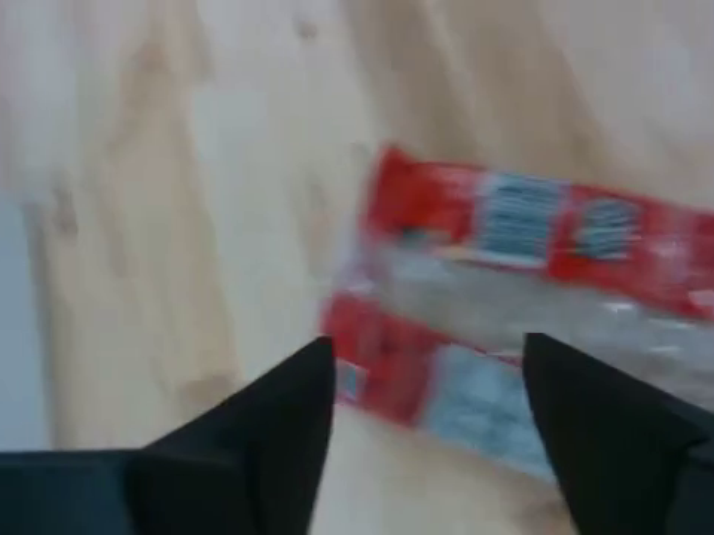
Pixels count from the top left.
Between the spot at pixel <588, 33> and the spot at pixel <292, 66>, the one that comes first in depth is the spot at pixel <588, 33>.
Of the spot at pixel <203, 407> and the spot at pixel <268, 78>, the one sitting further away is the spot at pixel <268, 78>.
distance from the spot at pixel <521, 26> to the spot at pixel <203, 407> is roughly 0.217 metres
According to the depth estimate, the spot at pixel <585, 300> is 0.157 metres from the camera.
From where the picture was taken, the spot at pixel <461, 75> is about 0.212 metres away.
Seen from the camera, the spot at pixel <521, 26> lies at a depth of 0.209 metres.
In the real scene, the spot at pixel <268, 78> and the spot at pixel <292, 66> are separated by 0.014 metres, point to point.
